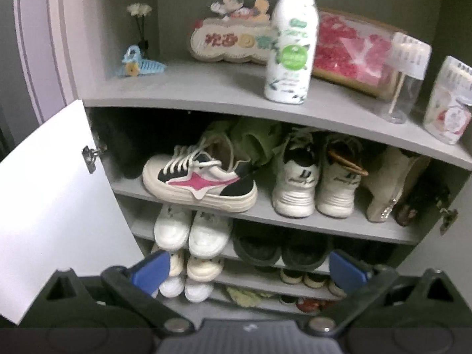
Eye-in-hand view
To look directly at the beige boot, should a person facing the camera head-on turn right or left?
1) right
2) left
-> 2) left
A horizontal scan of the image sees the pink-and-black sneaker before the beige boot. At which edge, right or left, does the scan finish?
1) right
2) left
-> 1) right
